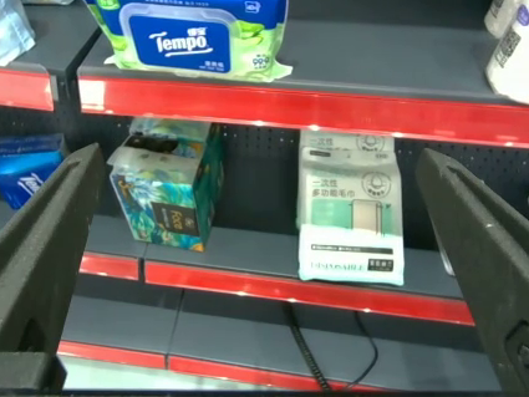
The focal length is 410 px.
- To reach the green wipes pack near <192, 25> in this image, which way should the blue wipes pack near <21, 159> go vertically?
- Up.
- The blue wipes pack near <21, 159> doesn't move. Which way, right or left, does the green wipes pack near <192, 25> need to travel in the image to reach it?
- Left.
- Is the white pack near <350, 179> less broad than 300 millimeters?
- Yes.
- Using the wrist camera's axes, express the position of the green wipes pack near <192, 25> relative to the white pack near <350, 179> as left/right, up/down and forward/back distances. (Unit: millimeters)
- Left: 232 millimeters, up: 132 millimeters and back: 338 millimeters.
